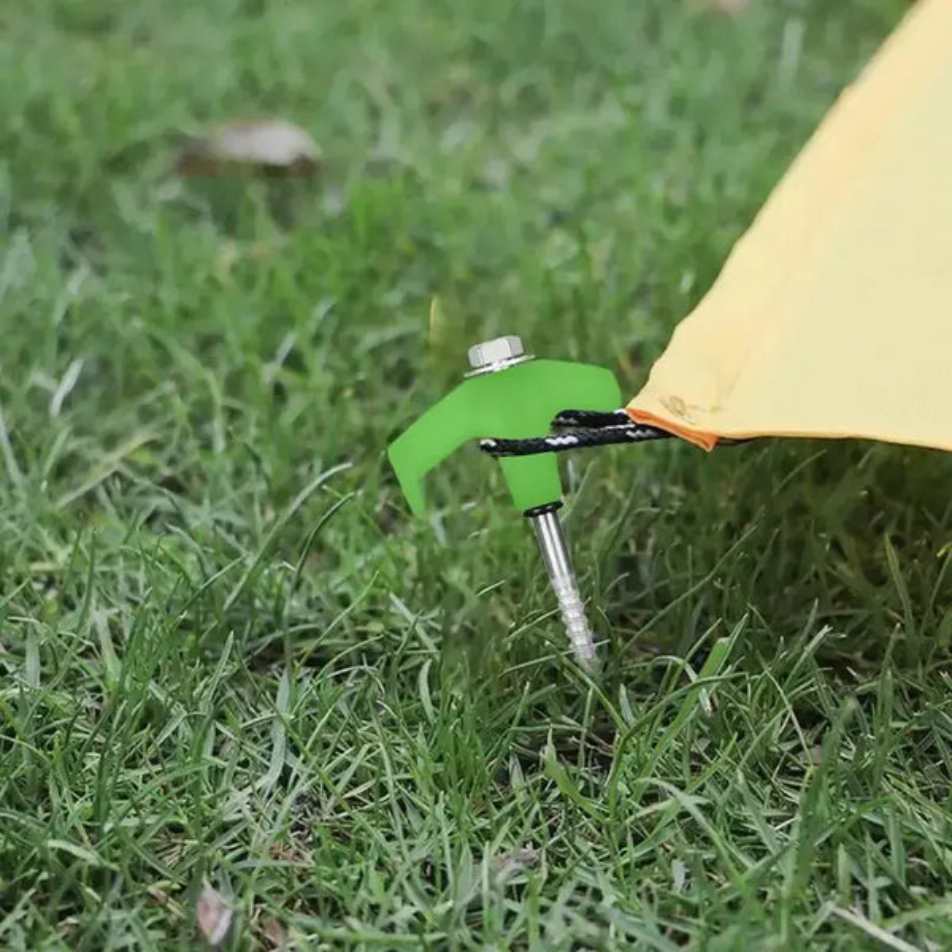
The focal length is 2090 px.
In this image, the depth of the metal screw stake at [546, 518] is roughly 26.1 in.
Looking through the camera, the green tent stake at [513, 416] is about 25.5 in away.
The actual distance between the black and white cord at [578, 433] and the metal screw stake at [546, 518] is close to 1.3 in.
